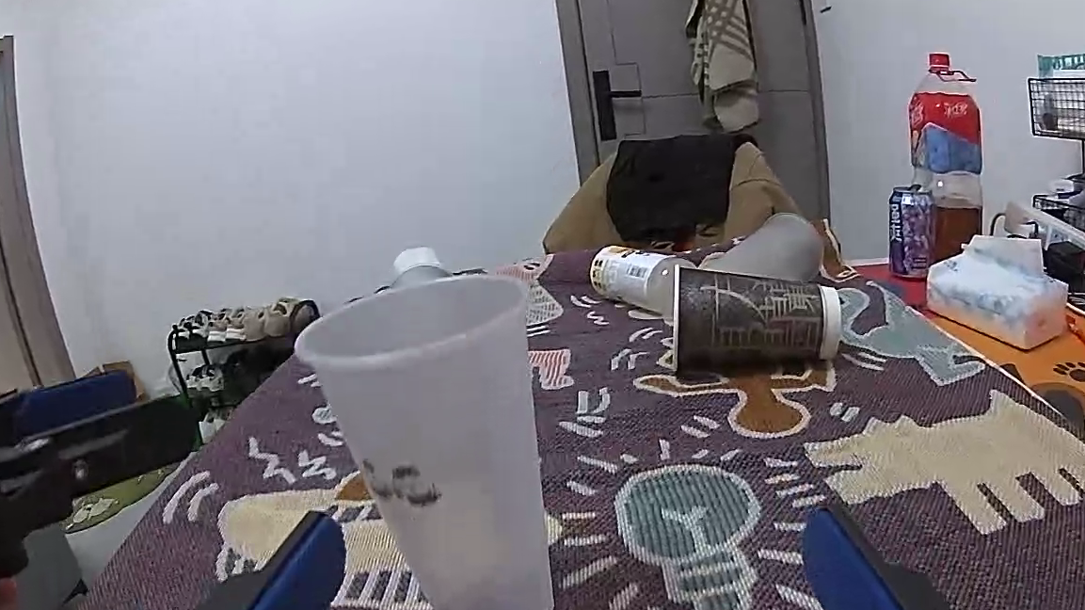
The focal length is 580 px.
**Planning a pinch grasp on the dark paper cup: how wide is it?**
approx. 79 millimeters

